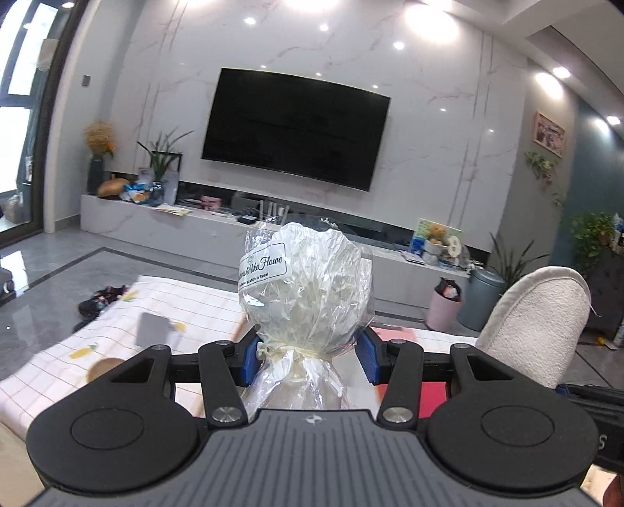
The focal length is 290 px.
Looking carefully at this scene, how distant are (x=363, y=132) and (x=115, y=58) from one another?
2.203 metres

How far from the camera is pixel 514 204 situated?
193.4cm

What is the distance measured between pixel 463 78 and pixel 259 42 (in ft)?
4.970

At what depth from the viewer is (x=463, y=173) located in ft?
6.179

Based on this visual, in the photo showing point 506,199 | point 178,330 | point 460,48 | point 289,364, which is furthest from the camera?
point 506,199

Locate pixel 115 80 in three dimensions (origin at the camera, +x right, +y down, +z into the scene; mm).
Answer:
(-1665, -1514, 1685)

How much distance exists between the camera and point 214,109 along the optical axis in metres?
1.705

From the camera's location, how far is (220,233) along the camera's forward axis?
1.821 meters

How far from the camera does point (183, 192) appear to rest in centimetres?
200.3

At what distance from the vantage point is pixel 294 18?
1.554m

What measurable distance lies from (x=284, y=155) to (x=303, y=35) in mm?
924

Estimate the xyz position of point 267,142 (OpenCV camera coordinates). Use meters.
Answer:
(-0.293, -0.765, 1.779)

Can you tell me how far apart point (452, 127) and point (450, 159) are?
0.785 ft

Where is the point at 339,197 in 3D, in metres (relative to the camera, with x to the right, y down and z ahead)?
(0.187, -0.430, 1.972)

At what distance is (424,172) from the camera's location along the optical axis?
1.893 meters

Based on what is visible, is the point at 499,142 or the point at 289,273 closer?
the point at 289,273

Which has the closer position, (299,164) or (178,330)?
(178,330)

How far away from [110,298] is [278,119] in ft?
4.712

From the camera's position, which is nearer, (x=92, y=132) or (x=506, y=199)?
(x=92, y=132)

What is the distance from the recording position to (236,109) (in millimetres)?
1707

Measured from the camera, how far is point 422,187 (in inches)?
75.94

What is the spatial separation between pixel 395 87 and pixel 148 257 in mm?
2035

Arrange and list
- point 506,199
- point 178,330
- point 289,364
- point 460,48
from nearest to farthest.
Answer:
point 289,364 → point 178,330 → point 460,48 → point 506,199
